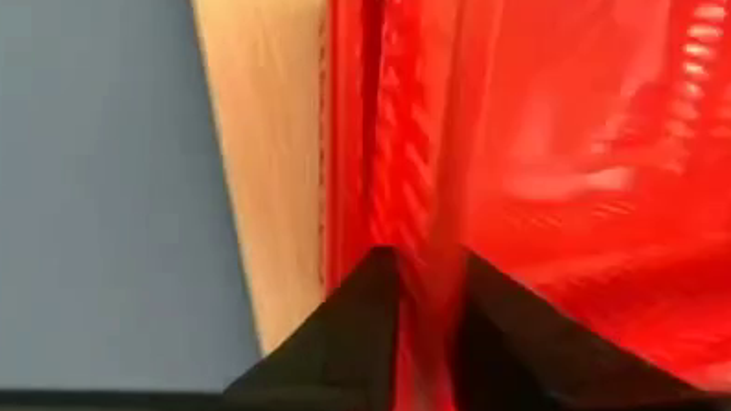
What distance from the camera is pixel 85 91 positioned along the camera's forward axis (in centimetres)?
19.2

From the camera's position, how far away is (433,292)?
0.096 metres

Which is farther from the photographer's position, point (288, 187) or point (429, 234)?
point (288, 187)

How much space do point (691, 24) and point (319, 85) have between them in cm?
10.6

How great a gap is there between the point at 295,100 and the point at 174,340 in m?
0.102

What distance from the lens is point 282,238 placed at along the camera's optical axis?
0.178m

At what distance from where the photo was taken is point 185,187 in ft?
0.687

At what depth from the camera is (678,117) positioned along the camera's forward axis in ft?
0.586

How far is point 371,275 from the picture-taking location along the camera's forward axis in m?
0.091

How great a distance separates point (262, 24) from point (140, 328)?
0.381ft

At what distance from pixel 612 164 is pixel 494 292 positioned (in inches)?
4.33

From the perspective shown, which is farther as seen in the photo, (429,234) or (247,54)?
(247,54)

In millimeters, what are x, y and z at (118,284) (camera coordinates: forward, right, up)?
(207, -85, -27)

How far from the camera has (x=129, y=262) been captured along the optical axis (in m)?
0.207

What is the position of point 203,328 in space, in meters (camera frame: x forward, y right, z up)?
(0.221, -0.059, -0.044)

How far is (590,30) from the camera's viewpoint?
15.6 centimetres

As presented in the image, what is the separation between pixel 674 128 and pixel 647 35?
34 mm

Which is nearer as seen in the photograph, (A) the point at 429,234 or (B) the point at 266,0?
(A) the point at 429,234

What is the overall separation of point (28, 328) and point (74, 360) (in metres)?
0.018

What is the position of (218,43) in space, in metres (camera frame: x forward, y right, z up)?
(0.164, -0.041, 0.045)

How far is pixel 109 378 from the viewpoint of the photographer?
212 millimetres
